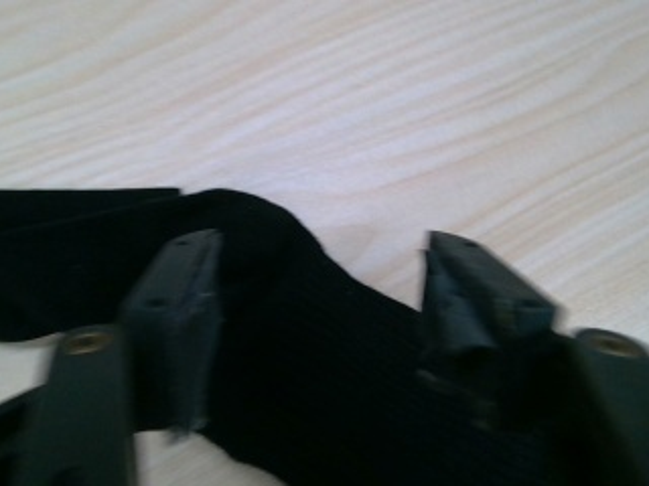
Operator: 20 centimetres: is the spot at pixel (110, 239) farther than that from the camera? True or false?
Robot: false
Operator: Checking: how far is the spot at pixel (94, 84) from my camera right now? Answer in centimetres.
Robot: 16.6 centimetres
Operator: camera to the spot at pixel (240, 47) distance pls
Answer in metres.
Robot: 0.180 metres
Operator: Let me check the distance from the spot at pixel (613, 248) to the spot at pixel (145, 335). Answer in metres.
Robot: 0.175 metres
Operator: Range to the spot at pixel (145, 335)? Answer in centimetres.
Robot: 6.8 centimetres
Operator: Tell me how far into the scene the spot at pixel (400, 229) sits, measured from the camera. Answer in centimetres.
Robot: 16.5 centimetres
